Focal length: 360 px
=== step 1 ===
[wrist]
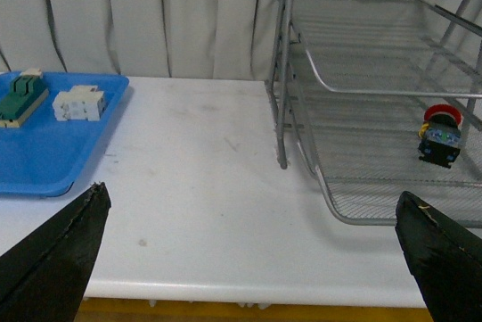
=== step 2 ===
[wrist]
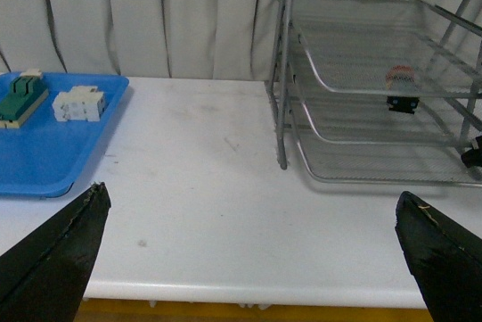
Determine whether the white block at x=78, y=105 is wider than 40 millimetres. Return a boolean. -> True
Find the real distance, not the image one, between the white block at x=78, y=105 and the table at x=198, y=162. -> Roughly 239 millimetres.
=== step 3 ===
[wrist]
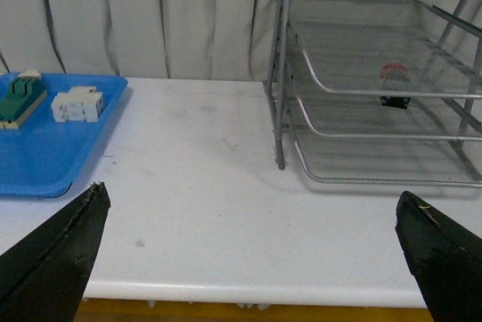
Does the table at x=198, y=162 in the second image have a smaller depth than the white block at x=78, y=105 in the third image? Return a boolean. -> True
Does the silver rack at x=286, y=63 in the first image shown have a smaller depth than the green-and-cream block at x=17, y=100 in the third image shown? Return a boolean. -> True
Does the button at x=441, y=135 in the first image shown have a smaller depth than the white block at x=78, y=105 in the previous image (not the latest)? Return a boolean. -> True
